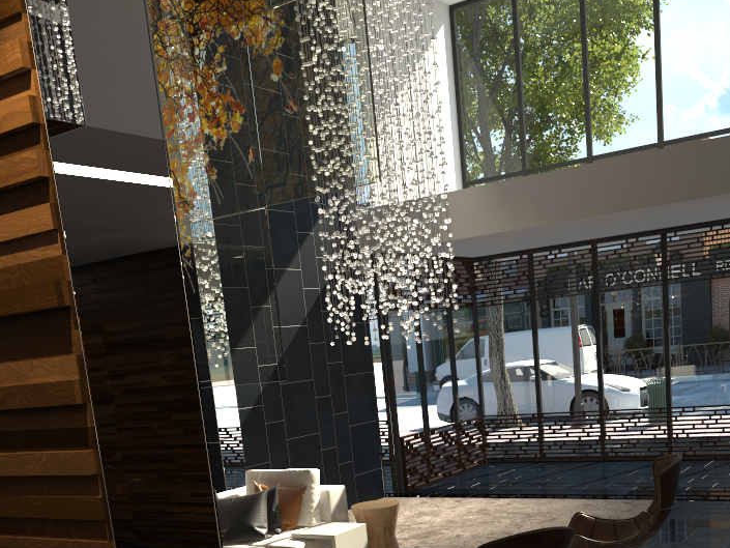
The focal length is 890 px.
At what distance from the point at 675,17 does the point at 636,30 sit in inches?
17.8

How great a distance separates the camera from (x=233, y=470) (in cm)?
826

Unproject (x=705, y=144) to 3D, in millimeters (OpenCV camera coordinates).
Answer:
(3117, -1137, 8751)

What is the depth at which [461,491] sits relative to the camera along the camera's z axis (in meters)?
10.2

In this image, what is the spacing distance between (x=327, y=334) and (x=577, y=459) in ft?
13.6

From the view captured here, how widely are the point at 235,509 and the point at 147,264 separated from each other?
4.87 metres

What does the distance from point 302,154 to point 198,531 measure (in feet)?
4.69

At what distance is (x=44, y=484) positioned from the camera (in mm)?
1862

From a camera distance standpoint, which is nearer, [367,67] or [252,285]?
[367,67]

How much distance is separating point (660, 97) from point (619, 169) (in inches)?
100

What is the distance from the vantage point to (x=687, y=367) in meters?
11.0

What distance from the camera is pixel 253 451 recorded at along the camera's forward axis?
8524 millimetres

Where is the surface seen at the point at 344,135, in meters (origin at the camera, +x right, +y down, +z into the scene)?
(-0.06, -0.40, 2.95)

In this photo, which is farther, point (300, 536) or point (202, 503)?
point (300, 536)

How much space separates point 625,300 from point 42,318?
10362 millimetres

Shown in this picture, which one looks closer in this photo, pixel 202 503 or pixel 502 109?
pixel 202 503

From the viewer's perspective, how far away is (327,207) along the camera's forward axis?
10.1m

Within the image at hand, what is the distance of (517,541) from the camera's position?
360 cm

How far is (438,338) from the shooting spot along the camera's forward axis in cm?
1175

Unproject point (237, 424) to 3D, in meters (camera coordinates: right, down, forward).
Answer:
(-1.20, 1.37, 8.41)

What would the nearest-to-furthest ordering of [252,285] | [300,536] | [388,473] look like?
[252,285] < [300,536] < [388,473]

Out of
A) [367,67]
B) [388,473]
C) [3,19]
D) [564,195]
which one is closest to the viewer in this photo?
[3,19]

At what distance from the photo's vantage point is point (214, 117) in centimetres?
324
